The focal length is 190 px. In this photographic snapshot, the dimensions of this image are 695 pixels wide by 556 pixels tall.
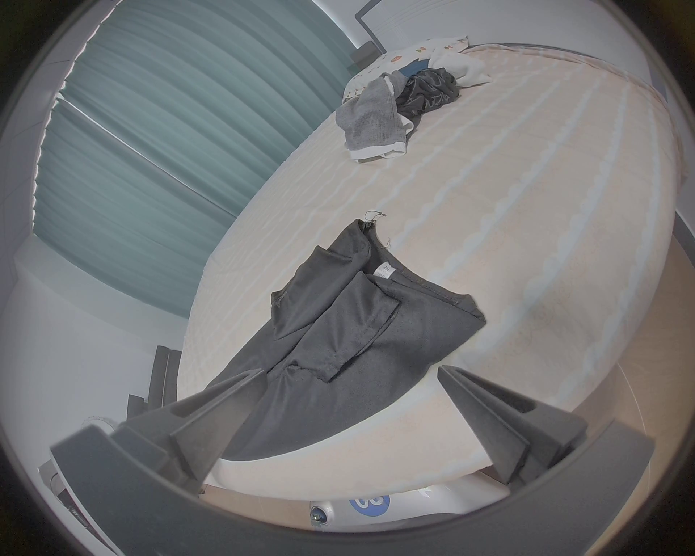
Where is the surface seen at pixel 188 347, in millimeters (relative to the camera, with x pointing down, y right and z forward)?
(351, -805, 737)

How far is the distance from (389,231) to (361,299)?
4.28 inches

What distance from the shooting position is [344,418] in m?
0.167

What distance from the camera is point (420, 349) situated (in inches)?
6.05

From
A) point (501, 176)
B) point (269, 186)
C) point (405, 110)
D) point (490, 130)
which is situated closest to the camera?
point (501, 176)

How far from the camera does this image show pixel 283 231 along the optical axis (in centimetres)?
47.5

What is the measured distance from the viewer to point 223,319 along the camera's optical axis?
513 mm

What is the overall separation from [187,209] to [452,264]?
192.8cm

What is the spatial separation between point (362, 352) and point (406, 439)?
9.4 centimetres

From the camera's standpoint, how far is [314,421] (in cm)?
18.5

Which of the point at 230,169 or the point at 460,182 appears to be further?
the point at 230,169

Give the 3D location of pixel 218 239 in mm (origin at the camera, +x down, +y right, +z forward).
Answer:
(-361, -1225, 1551)

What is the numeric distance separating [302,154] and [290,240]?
0.641 metres

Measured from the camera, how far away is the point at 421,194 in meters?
0.240

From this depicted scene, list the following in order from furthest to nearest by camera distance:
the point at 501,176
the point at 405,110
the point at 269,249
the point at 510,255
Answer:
the point at 269,249 → the point at 405,110 → the point at 501,176 → the point at 510,255

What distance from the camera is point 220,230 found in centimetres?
149.9

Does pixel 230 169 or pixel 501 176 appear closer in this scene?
pixel 501 176

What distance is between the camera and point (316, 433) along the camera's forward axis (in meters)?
0.177

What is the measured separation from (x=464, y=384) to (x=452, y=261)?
5.44 inches

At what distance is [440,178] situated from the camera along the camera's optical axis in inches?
9.04

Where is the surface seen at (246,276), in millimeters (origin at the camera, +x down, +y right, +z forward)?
(-4, -297, 514)

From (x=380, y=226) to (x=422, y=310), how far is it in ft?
0.467
